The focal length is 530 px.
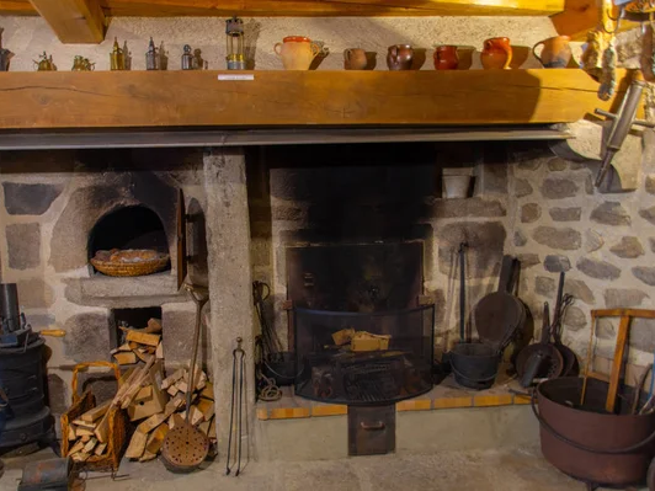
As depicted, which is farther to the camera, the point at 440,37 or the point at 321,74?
the point at 440,37

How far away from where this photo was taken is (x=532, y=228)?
115 inches

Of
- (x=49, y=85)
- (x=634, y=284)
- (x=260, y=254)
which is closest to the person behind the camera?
(x=49, y=85)

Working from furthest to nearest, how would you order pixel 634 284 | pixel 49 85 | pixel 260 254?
pixel 260 254
pixel 634 284
pixel 49 85

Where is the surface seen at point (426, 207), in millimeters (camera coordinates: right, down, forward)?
(547, -211, 2950)

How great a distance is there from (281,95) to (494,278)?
1682mm

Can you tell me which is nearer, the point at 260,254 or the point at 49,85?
the point at 49,85

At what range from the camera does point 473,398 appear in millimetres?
2607

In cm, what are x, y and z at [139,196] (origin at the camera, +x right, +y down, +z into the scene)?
(-99, -26, 277)

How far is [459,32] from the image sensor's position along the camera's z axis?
8.27 feet

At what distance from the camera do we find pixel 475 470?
2.45 metres

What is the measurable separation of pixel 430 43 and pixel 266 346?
5.67ft

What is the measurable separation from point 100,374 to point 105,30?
174cm

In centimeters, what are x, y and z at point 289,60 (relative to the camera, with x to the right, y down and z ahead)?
(-16, -76, 219)

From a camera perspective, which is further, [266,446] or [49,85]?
[266,446]

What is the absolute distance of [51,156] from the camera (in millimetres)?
2695

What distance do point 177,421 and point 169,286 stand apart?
0.69 metres

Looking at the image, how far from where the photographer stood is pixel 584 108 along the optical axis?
226 centimetres

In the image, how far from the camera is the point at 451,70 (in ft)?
7.12

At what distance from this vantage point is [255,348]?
9.08ft

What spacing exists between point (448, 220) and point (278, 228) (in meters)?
0.95

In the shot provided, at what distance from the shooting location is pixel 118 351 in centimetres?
284

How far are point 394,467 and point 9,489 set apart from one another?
172 centimetres
